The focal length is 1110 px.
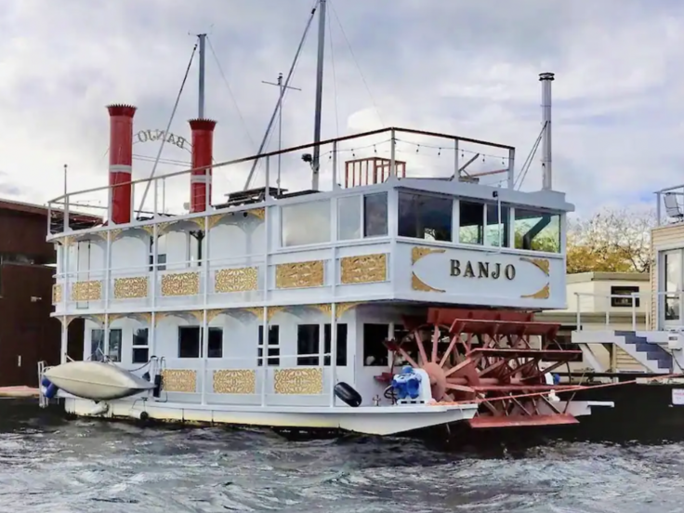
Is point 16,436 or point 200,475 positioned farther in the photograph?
point 16,436

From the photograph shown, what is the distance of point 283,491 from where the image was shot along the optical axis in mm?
12789

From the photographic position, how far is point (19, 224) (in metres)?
25.8

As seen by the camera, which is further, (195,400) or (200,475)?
(195,400)

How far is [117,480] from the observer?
13552 mm

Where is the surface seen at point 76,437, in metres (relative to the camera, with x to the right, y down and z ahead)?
(-4.31, 2.94, 17.97)

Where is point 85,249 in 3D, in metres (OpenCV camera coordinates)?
(-5.13, -0.14, 22.17)

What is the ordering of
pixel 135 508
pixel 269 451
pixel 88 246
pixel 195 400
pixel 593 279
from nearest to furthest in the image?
pixel 135 508 < pixel 269 451 < pixel 195 400 < pixel 88 246 < pixel 593 279

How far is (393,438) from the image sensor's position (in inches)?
648

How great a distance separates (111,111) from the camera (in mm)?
22980

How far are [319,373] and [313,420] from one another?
2.56 ft

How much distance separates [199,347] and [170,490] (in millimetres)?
6502

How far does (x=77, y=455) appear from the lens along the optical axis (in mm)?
15755

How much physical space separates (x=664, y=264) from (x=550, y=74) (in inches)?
215

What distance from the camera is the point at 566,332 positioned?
26864mm

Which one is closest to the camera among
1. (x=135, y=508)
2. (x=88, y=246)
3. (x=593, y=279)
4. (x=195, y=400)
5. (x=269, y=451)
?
(x=135, y=508)

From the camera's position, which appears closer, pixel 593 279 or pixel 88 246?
pixel 88 246

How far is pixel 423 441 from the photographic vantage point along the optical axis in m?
16.5

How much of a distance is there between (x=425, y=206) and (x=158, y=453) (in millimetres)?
5357

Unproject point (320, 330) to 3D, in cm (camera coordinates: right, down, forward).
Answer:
(-34, 114, 1712)

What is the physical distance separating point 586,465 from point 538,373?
3.79 metres

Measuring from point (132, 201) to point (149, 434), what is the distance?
5814 millimetres

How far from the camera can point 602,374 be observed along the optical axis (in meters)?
18.6
